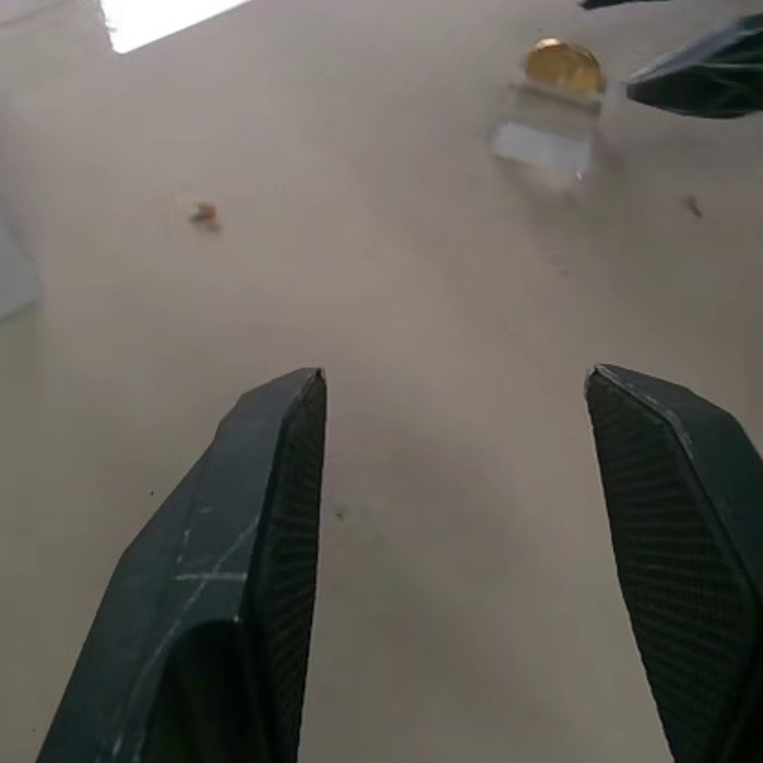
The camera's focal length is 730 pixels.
Work out how long the gold coin is. Measure in m.
=> 0.027 m.
what depth is the gold coin at
Measure in m.
=> 0.245 m.
